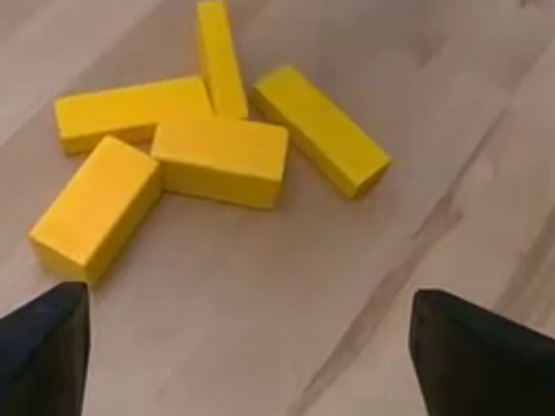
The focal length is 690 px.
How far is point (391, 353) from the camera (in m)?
0.303
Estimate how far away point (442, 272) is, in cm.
32.3
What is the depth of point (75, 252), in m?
0.289
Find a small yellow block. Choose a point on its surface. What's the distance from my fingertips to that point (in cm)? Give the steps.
Where the fingertips would meet: pixel (249, 326), depth: about 11.0 cm
Small yellow block: pixel (218, 154), depth: about 31.3 cm
Ahead = object depth - fingertip depth = 31.3 - 11.0 = 20.3 cm
Right of the fingertips: about 0.5 cm
Down from the fingertips: about -4.2 cm
Distance = sqrt(ahead^2 + right^2 + down^2) = sqrt(20.3^2 + 0.5^2 + (-4.2)^2) = 20.7 cm
